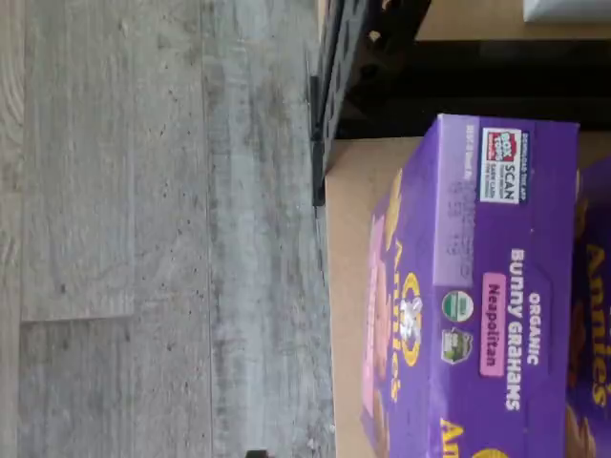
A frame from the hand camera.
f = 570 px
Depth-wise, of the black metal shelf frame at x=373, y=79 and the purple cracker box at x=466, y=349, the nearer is the purple cracker box.
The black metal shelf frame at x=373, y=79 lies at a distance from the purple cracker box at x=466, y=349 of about 0.184 metres.
